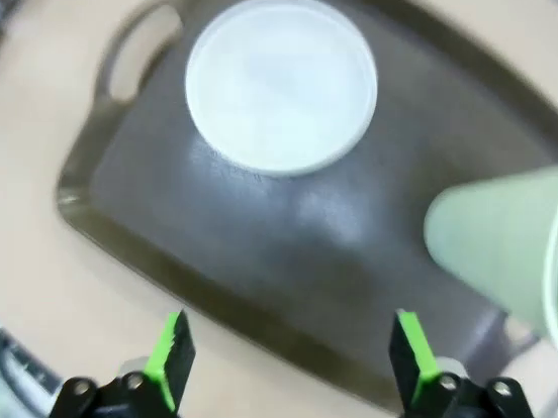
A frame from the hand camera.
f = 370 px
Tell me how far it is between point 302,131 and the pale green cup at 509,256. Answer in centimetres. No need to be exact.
approx. 16 cm
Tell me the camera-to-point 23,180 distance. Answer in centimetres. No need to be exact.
approx. 28 cm
